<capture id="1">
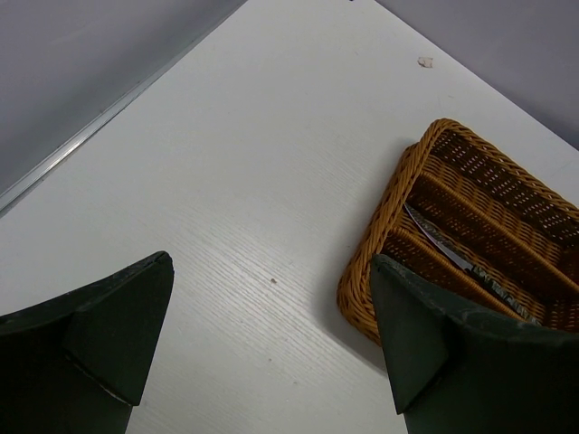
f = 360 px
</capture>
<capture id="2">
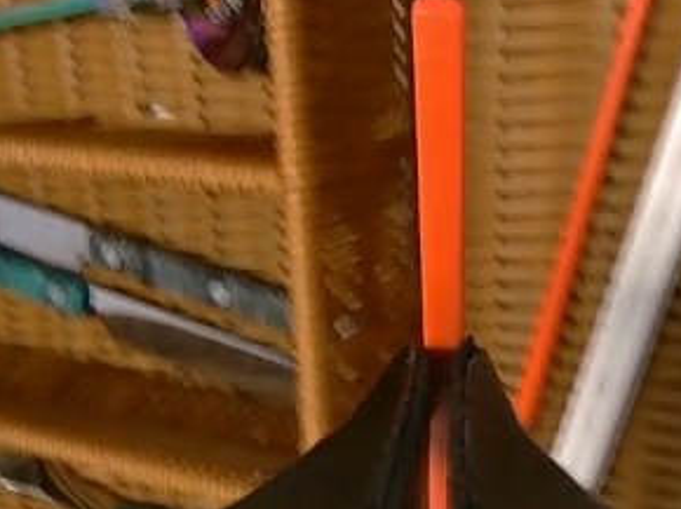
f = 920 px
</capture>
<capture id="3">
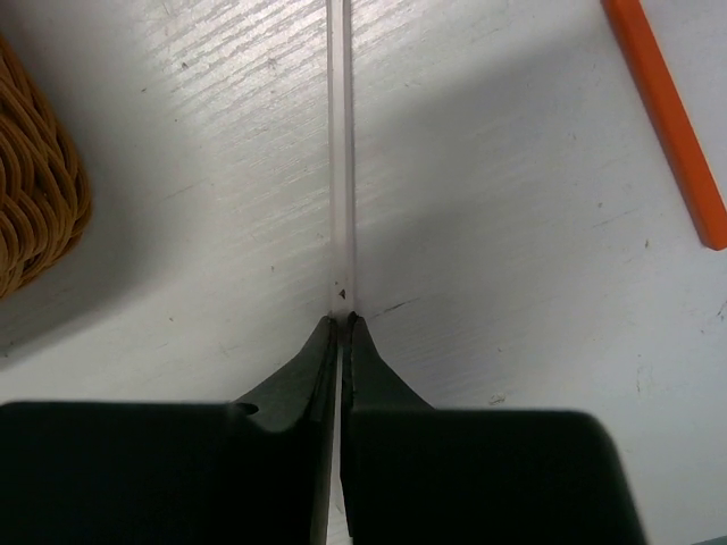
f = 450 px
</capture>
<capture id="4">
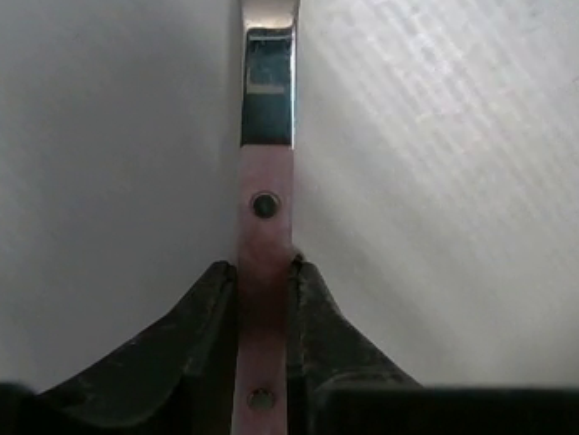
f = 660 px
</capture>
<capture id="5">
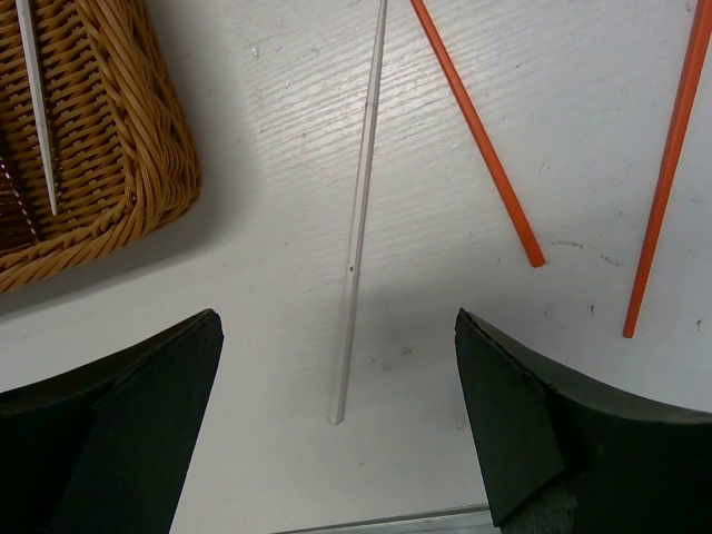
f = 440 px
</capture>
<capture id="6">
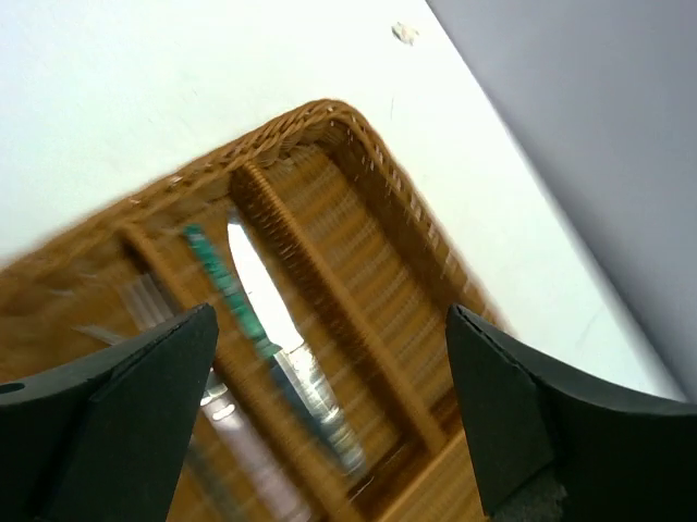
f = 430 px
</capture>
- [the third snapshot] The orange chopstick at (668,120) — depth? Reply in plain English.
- The camera is 11.9cm from the orange chopstick at (668,120).
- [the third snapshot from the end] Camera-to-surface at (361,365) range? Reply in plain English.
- It's 8.7cm away.
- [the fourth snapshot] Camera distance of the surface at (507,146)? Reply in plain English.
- About 14.6cm.
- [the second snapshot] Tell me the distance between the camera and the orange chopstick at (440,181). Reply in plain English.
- Its depth is about 12.7cm.
